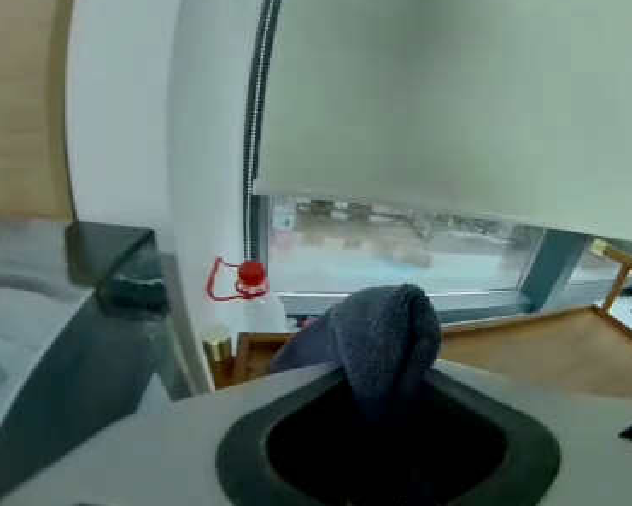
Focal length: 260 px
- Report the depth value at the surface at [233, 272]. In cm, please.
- Somewhere near 33 cm.
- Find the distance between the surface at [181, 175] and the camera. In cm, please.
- Close to 20 cm.
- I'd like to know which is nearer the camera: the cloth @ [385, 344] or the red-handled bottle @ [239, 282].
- Closer: the cloth
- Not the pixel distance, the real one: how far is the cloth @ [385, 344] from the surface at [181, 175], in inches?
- roughly 8 in
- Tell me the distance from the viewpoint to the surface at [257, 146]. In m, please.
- Maybe 0.37 m.
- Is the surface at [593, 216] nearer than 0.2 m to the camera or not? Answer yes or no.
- No
